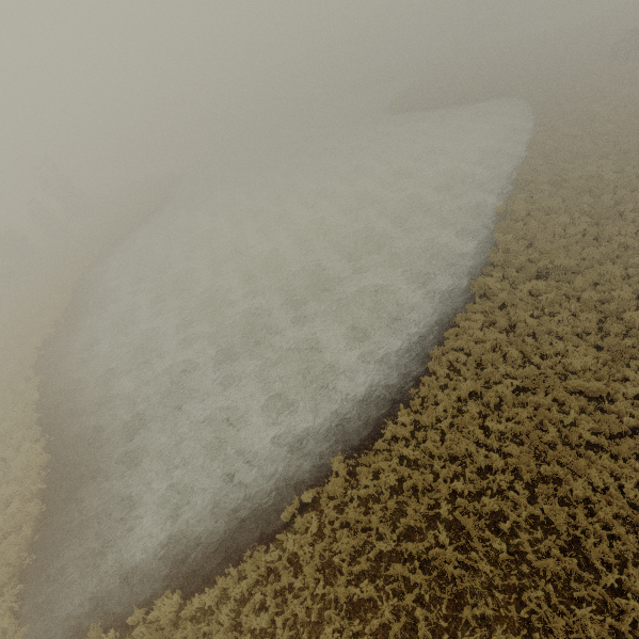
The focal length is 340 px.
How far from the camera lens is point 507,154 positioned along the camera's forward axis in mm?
27562

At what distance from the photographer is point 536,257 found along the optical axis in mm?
16388

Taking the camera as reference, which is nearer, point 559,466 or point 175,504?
point 559,466

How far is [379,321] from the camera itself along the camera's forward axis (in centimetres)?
1709

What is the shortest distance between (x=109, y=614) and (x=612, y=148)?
3470 cm

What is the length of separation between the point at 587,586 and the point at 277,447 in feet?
31.3

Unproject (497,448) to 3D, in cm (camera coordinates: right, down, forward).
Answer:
(567, 410, 1084)

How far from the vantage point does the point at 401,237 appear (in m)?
22.7

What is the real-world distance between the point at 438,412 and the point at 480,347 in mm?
3430

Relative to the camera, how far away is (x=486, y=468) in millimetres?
10485

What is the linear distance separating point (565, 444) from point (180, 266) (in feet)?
90.7

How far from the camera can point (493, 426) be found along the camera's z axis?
11.1 meters

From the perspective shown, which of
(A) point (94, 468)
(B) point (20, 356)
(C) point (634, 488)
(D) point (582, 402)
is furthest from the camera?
(B) point (20, 356)

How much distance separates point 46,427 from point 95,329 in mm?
8328

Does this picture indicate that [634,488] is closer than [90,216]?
Yes

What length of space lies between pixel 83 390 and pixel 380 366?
16431 millimetres

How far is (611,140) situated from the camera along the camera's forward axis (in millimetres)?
23551

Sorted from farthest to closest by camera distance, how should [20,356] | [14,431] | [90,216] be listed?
[90,216] > [20,356] > [14,431]

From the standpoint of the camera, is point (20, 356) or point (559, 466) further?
point (20, 356)

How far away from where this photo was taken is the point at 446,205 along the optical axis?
24225 millimetres
